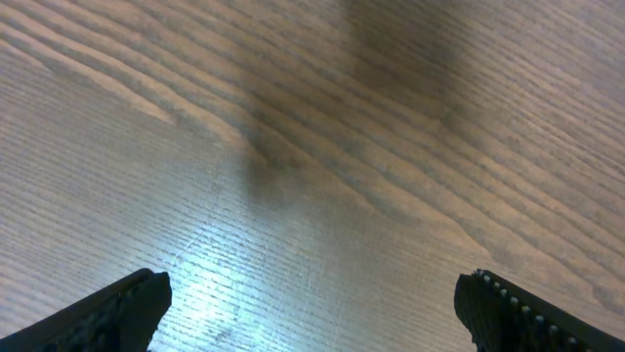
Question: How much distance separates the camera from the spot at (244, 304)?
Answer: I'd estimate 19.8 cm.

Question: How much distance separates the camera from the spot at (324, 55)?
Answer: I'd estimate 19.8 cm.

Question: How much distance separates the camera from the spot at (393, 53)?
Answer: I'd estimate 20.2 cm.

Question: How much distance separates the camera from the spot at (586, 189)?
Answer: I'd estimate 21.7 cm.

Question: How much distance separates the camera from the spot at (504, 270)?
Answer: I'd estimate 21.4 cm.

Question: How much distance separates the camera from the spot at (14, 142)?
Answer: I'd estimate 18.3 cm.

